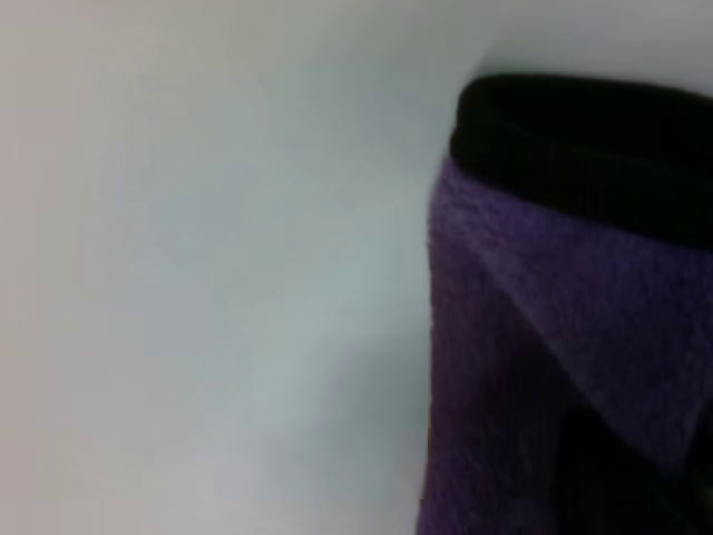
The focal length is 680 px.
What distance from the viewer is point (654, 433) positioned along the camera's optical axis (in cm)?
12.0

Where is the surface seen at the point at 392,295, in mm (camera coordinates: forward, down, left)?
(137, 5, -9)

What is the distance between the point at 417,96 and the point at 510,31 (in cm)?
2.0

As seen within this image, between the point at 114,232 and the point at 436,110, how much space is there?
0.070 meters

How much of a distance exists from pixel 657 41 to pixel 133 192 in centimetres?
10.4

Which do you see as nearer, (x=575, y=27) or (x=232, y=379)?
(x=575, y=27)

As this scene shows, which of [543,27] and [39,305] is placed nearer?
[543,27]

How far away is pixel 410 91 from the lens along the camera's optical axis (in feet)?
0.424

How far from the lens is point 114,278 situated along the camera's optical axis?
0.143 meters

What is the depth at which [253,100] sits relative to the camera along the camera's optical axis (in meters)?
0.133

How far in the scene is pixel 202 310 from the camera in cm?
14.2

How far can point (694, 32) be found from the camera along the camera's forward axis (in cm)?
12.2

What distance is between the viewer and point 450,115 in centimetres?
12.9

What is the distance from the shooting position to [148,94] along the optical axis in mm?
135

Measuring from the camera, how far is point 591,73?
4.92 inches

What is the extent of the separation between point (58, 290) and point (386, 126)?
0.077m

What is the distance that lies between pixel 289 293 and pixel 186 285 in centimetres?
2.2

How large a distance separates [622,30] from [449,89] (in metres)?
0.032

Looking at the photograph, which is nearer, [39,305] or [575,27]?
[575,27]

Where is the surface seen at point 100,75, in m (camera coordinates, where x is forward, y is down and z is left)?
(0.135, -0.039, 0.049)

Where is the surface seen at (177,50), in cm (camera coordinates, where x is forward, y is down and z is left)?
(13.3, -4.3, 3.4)
